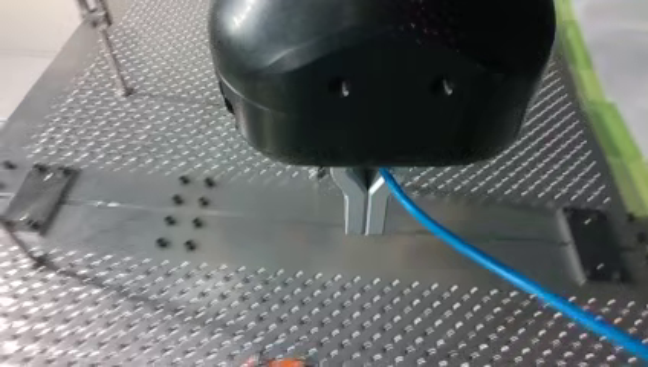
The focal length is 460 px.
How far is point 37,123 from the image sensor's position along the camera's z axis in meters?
0.61

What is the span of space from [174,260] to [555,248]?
1.354ft

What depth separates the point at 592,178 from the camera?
0.59m

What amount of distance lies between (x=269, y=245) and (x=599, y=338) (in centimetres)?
34.1

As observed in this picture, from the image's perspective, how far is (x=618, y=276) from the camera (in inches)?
19.34

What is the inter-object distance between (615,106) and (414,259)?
42.3cm

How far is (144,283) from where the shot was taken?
1.537 feet

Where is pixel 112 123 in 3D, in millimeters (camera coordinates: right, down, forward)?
(-287, -99, 618)

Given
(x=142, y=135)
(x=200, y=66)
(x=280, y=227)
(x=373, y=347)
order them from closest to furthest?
(x=373, y=347), (x=280, y=227), (x=142, y=135), (x=200, y=66)

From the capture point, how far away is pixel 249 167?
0.58 metres

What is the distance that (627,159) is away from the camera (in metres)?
0.61

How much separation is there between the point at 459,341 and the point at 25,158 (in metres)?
0.54

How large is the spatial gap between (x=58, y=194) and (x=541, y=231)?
0.55 meters

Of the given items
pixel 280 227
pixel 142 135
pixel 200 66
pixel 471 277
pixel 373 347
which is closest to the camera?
pixel 373 347

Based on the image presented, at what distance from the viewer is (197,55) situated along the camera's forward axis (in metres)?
0.72

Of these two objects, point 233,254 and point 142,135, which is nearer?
point 233,254

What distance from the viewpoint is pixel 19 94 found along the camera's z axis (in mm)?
1665

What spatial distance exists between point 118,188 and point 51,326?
6.77 inches

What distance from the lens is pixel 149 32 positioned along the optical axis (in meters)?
0.76

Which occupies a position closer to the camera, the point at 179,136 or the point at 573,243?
the point at 573,243

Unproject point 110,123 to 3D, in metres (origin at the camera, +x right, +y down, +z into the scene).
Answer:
(-0.289, -0.099, 0.618)

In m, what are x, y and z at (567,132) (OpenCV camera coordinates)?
(0.327, -0.090, 0.639)

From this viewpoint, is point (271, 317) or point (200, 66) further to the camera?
point (200, 66)
